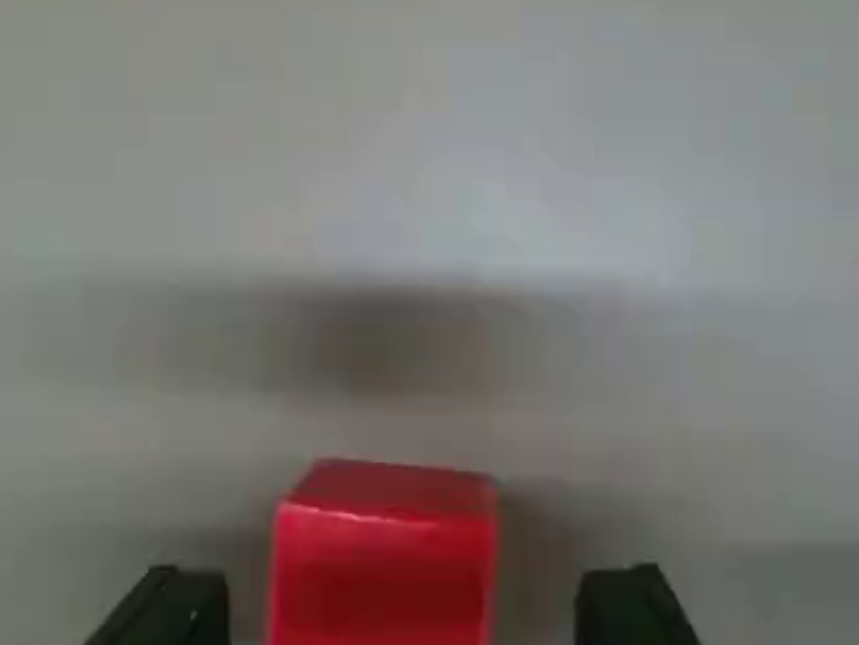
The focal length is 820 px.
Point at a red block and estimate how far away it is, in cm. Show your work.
Pixel: (382, 595)
Edge pixels: (269, 583), (491, 603)
Size in the image = sqrt((491 - 269)**2 + (603 - 583)**2) = 223 px
True size ~ 4.6 cm
Distance from the camera = focal length * true size / size in the image = 820 * 4.6 / 223 = 16.9 cm
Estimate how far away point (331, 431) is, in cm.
22.6
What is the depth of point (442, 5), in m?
0.220
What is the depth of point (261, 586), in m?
0.228
